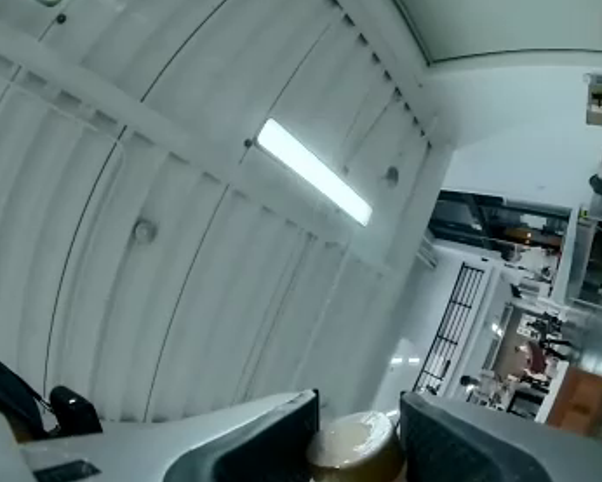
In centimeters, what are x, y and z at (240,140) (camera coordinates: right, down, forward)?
(-42.5, -69.2, 179.0)

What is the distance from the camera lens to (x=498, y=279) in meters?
4.940

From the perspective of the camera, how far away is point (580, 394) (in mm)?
1032

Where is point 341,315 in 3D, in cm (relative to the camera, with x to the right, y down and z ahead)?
(43.0, 81.6, 274.5)

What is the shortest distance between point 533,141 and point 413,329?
514.3 cm

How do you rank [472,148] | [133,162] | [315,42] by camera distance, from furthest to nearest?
[472,148] → [315,42] → [133,162]

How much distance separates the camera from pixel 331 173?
72.97 inches

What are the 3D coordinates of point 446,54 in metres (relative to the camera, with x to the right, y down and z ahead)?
(1.390, -1.982, 2.143)

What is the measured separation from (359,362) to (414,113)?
3108 millimetres

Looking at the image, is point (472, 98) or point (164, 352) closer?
point (164, 352)

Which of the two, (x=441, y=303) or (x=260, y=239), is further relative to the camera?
(x=441, y=303)

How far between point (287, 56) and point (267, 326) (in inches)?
85.24

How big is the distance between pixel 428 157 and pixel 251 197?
2.563 meters

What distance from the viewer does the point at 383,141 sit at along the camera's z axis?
262.0 cm

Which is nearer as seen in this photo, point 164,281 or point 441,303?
point 164,281

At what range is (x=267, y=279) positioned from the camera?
2.121 m

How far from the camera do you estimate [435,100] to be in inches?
101.19

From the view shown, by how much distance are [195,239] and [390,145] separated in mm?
2190

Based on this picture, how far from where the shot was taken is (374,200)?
2.736 meters

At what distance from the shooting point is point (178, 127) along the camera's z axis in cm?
141.0

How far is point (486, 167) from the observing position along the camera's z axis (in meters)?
3.070

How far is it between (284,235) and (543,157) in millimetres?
3107

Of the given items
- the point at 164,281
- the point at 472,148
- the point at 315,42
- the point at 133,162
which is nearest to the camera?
the point at 133,162
